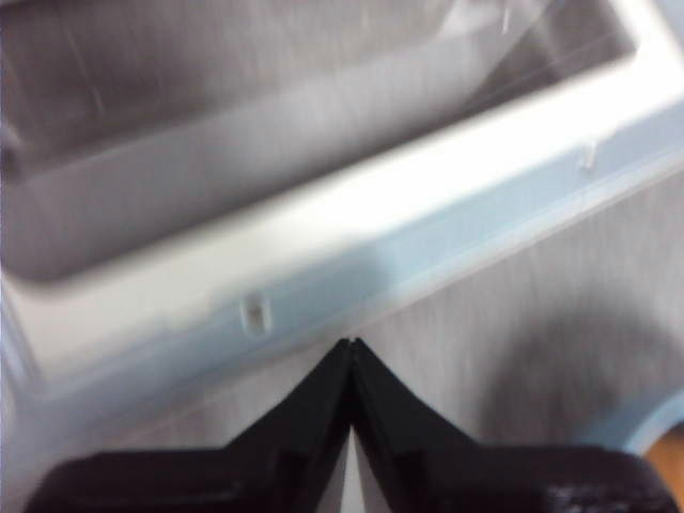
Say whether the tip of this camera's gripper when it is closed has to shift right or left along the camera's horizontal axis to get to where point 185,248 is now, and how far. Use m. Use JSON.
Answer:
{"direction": "left", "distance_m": 0.048}

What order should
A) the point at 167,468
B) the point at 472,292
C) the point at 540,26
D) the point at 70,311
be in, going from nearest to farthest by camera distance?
the point at 167,468
the point at 70,311
the point at 472,292
the point at 540,26

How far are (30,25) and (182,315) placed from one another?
5.13 inches

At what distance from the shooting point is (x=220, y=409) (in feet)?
0.570

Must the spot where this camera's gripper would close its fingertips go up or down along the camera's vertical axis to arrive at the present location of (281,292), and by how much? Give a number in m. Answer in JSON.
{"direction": "up", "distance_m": 0.019}

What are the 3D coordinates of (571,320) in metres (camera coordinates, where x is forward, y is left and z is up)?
(0.209, -0.095, -0.027)

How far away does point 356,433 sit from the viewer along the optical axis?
0.370 ft

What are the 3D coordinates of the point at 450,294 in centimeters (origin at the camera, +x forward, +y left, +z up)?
(19.8, -4.1, -1.5)

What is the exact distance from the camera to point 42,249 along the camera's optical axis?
0.550 feet

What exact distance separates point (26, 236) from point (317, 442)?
0.465ft

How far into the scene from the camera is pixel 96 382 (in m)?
0.129

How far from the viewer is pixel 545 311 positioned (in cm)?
20.7

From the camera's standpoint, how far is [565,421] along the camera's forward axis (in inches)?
7.97

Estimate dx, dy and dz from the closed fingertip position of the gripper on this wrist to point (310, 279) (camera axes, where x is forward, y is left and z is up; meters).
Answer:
(0.023, 0.013, 0.023)

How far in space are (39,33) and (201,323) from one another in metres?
0.130

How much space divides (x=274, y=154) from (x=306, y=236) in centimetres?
5.8

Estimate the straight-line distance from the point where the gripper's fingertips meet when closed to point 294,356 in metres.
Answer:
0.063

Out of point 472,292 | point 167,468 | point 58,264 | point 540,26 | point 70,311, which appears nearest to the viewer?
point 167,468

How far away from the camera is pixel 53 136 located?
0.173 meters

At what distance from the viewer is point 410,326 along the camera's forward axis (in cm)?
19.3

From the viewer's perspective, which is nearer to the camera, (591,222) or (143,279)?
(143,279)

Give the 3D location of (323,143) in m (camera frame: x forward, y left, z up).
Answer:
(0.194, 0.011, 0.045)

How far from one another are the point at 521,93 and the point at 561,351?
114mm

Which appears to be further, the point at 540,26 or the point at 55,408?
the point at 540,26

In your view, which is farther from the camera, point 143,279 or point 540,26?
point 540,26

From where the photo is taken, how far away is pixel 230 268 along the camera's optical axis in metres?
0.138

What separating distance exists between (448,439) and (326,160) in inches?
5.31
